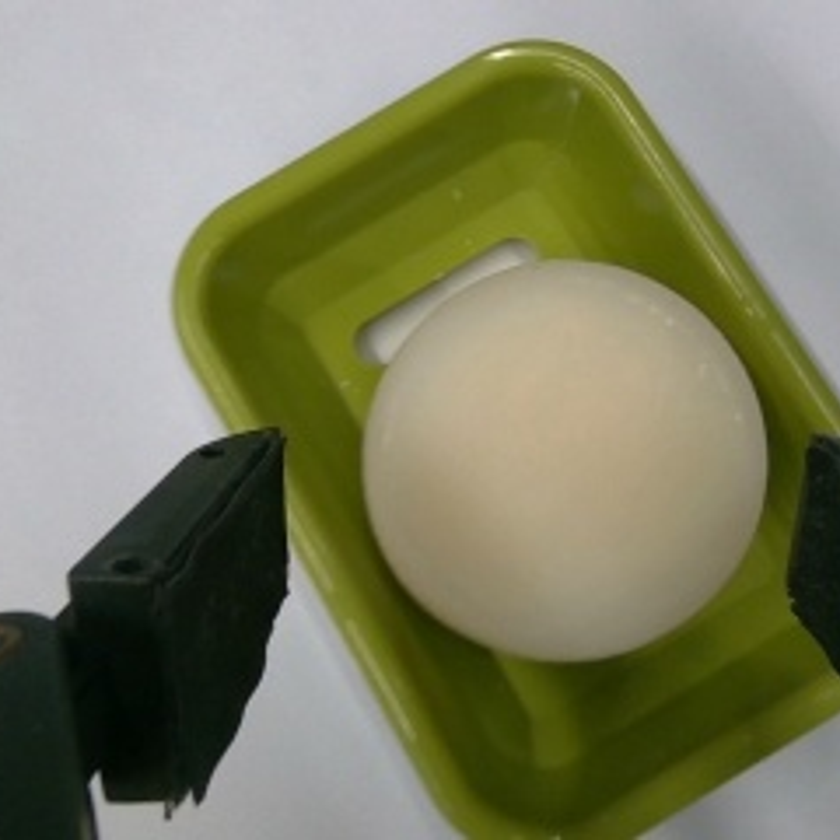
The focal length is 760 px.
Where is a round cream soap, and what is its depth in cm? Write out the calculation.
Pixel: (565, 460)
Edge pixels: (361, 446), (767, 460)
Size in pixels = sqrt((767 - 361)^2 + (460 - 446)^2) = 406 px
Physical size: about 6.4 cm
Depth = focal length * physical size / size in pixels = 760 * 6.4 / 406 = 12.0 cm
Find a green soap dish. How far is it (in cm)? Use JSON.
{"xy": [302, 264], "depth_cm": 15.0}
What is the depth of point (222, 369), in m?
0.132
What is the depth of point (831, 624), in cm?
8.7
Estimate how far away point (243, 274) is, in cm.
14.1
